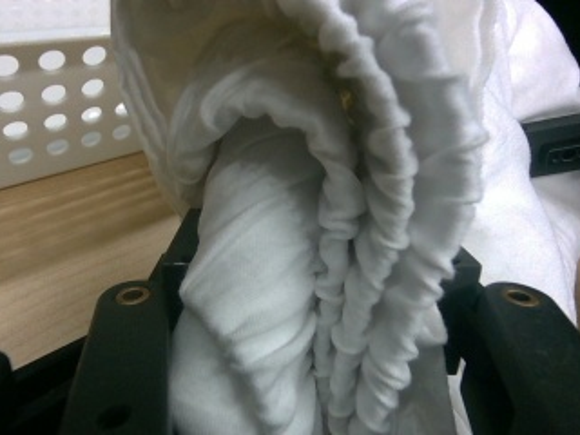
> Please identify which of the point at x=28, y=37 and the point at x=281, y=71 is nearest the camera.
Pretty sure it's the point at x=281, y=71.
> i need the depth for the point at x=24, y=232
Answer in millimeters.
Roughly 164 mm from the viewpoint.
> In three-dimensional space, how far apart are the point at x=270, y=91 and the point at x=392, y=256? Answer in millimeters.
I'd say 35 mm.
